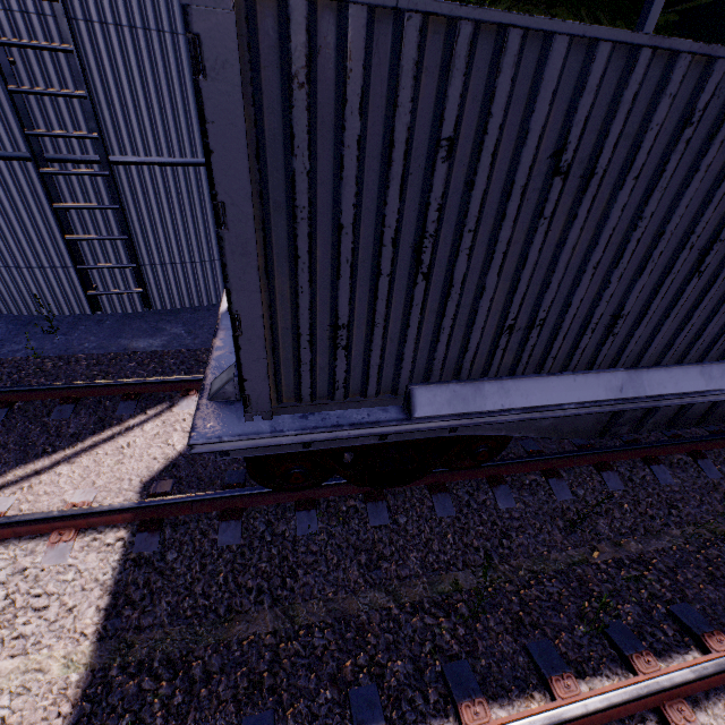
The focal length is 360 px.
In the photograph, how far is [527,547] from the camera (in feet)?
12.9

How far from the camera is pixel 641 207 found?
2.65 m

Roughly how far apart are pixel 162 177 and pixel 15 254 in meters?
2.98

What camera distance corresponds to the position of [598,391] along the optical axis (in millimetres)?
3541

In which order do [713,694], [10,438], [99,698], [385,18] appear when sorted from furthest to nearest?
1. [10,438]
2. [713,694]
3. [99,698]
4. [385,18]

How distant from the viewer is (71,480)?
406 centimetres

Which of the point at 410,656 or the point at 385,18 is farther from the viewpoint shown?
the point at 410,656

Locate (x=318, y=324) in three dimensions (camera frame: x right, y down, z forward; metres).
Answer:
(-0.32, -0.28, 2.69)

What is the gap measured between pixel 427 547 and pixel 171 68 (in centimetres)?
782

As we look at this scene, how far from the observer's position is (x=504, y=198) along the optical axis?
7.90ft

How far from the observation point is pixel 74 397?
5.04m

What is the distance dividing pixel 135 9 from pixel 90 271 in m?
4.21

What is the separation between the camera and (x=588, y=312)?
3.14 metres

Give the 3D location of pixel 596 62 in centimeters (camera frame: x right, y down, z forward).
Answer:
(132, -169, 205)

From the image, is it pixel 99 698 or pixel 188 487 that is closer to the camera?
pixel 99 698

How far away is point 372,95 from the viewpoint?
1.95 metres

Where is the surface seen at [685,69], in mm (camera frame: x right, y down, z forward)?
(1931, -1748, 2164)

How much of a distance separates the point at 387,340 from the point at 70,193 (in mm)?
6660

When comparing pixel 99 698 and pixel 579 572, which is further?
pixel 579 572

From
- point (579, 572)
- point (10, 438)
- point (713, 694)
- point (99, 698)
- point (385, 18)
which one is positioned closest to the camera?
point (385, 18)

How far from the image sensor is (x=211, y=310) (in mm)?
7820

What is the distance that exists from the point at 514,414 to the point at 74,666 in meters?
4.22

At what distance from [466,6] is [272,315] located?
1.98 m
